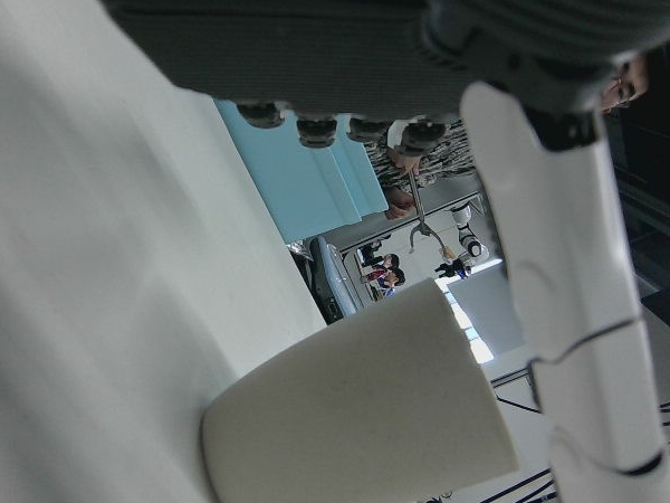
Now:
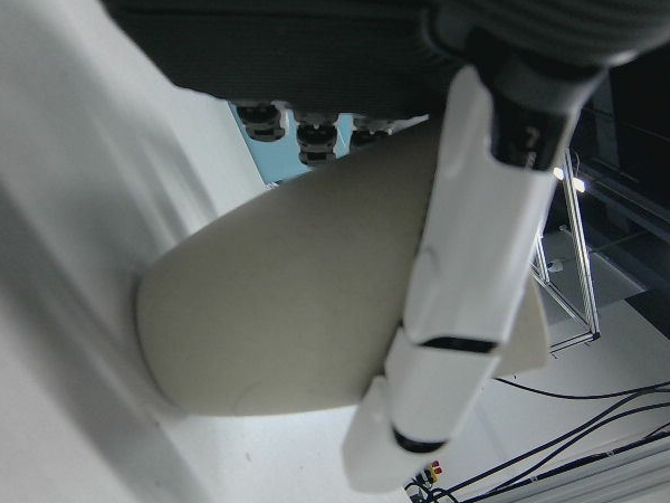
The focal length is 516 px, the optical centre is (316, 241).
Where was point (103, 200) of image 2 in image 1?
[188, 346]
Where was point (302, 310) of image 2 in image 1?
[342, 449]
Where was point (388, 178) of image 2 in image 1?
[397, 364]
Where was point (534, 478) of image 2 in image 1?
[545, 498]
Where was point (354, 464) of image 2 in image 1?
out of view
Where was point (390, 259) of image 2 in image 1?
[401, 420]
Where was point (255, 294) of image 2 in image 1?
[309, 436]
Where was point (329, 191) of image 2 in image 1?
[358, 368]
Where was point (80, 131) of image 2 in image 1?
[168, 294]
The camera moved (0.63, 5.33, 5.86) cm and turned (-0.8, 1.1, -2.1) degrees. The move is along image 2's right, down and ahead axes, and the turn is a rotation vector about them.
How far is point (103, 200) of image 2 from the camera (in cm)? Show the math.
In image 1: (188, 346)
Lens distortion: small
With the camera's turn undone = (188, 346) rotated by (0.8, -1.1, 2.1) degrees = (174, 334)
Shift in y = 334 - 200 = 134 px
Pixels from centre = 334 - 241 = 93 px
Depth = (focal length · move down - pixels from centre · move ahead) / shift = (516 · 5.33 - 93 · 5.86) / 134 = (2750.28 - 544.98) / 134 = 2205.3 / 134 = 16.5 cm
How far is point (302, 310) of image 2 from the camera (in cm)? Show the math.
In image 1: (342, 449)
Lens distortion: small
With the camera's turn undone = (342, 449) rotated by (0.8, -1.1, 2.1) degrees = (325, 441)
Shift in y = 441 - 310 = 131 px
Pixels from centre = 441 - 241 = 200 px
Depth = (focal length · move down - pixels from centre · move ahead) / shift = (516 · 5.33 - 200 · 5.86) / 131 = (2750.28 - 1172) / 131 = 1578.28 / 131 = 12.0 cm
